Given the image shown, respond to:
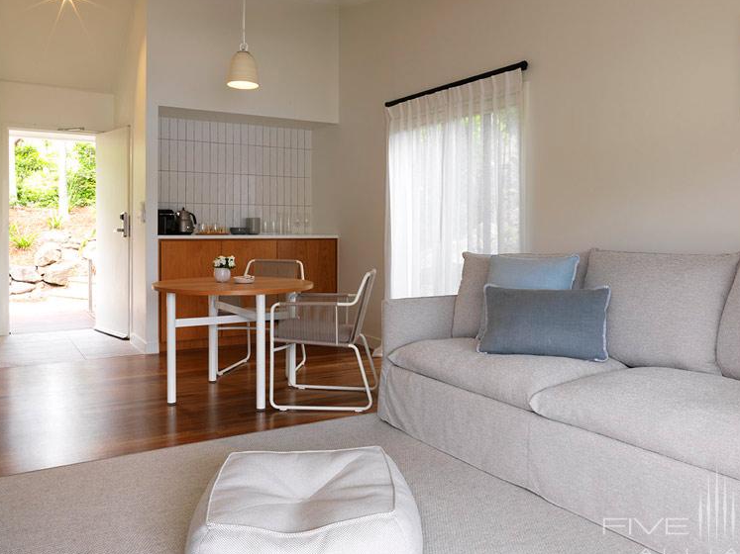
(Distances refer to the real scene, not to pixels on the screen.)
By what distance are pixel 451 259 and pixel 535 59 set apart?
56.4 inches

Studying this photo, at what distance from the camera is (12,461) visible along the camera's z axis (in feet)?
9.87

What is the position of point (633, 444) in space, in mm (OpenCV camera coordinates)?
(852, 543, 2231)

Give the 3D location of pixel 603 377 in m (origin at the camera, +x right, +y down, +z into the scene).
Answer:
(0.88, 0.38, 2.59)

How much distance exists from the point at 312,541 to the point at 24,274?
10.5m

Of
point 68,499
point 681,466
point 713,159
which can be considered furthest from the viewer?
point 713,159

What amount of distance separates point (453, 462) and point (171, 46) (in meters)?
4.22

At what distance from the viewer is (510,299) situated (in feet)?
10.1

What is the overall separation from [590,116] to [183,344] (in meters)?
3.79

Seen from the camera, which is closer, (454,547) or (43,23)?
(454,547)

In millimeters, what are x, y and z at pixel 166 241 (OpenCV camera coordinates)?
(-1670, -289, 5731)

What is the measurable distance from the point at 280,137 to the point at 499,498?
500cm

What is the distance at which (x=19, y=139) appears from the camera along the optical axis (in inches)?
465

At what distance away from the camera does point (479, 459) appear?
2.91m

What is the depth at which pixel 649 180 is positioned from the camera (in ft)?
11.9

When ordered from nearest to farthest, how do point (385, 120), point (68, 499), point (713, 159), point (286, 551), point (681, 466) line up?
point (286, 551)
point (681, 466)
point (68, 499)
point (713, 159)
point (385, 120)

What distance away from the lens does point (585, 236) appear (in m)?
3.98

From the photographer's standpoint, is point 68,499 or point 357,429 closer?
point 68,499

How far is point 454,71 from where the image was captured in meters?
4.97

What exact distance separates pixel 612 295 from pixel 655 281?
0.19 m

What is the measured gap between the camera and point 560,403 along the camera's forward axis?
2.50 m

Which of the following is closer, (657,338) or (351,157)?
(657,338)

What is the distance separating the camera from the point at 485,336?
122 inches
